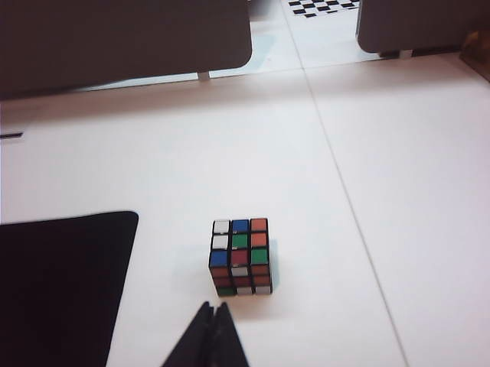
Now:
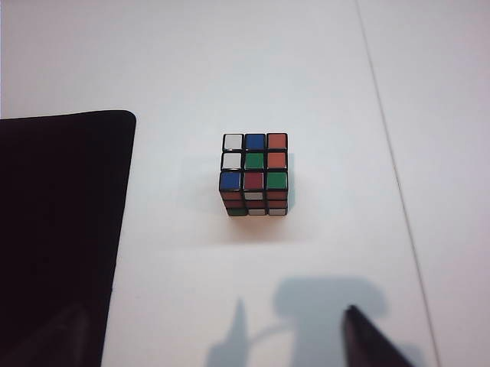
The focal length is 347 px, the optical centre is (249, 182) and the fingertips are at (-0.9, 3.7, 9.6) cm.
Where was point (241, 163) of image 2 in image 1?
[228, 243]
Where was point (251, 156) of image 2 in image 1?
[237, 238]
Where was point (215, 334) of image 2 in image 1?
out of view
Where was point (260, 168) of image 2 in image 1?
[245, 247]
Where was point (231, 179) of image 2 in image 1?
[220, 257]
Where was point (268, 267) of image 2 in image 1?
[256, 344]
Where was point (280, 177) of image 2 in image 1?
[262, 253]
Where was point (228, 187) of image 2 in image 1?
[217, 264]
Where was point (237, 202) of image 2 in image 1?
[225, 280]
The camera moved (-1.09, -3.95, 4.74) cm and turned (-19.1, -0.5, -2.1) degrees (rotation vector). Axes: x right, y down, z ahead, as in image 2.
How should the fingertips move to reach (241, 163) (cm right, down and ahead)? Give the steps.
Match in image 1: (228, 243)
Lens distortion: small
With the camera's turn undone = (228, 243) rotated by (19.1, 0.5, 2.1) degrees = (231, 126)
Shift in y = 126 - 163 = -37 px
Pixels from centre = 126 - 182 = -56 px
Depth = (focal length * move down - pixels from centre * move ahead) / shift = (347 * (-3.95) - (-56) * 4.74) / (-37) = (-1370.65 - (-265.44)) / (-37) = -1105.21 / (-37) = 29.9 cm
Right of the camera = (x - centre x) * depth / focal length = (241 - 249) * 29.9 / 347 = -0.7 cm
Down from the camera = (y - centre y) * depth / focal length = (163 - 182) * 29.9 / 347 = -1.6 cm
Offset = (right, down, depth) - fingertips = (-0.7, -1.6, 29.9) - (-0.9, 3.7, 9.6) = (0.2, -5.3, 20.3) cm
Between the fingers? no
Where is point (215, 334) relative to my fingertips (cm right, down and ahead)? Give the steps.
Match in image 1: out of view, so can't triangulate
Depth by eye: about 29.2 cm
Right of the camera = (x - centre x) * depth / focal length = (215 - 249) * 29.2 / 347 = -2.9 cm
Down from the camera = (y - centre y) * depth / focal length = (334 - 182) * 29.2 / 347 = 12.8 cm
Offset = (right, down, depth) - fingertips = (-2.9, 12.8, 29.2) - (-0.9, 3.7, 9.6) = (-2.0, 9.1, 19.6) cm
Between the fingers? no
